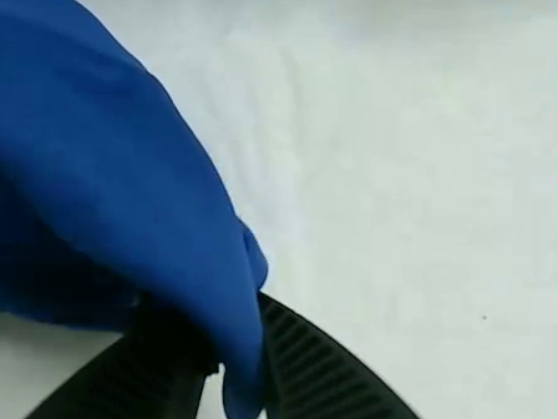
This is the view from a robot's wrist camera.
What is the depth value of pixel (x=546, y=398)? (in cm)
16.5
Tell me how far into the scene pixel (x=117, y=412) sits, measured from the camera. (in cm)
9.0
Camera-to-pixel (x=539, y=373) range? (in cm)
16.5
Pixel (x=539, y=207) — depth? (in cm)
16.3
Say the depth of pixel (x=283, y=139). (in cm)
15.4
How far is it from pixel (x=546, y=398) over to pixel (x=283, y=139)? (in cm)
10.4
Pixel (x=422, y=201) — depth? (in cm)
15.9
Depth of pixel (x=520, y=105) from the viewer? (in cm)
16.1
